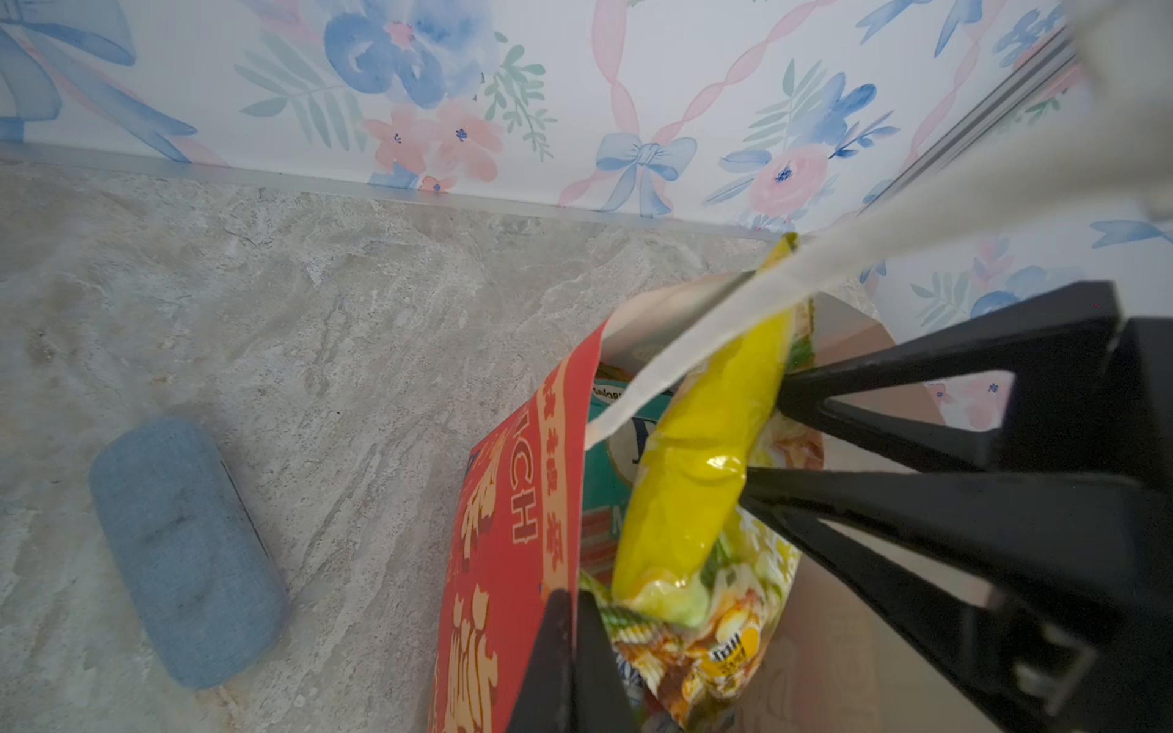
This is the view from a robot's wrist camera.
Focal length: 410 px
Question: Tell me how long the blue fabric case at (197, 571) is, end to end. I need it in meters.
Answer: 0.157 m

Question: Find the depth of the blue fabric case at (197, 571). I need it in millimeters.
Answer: 240 mm

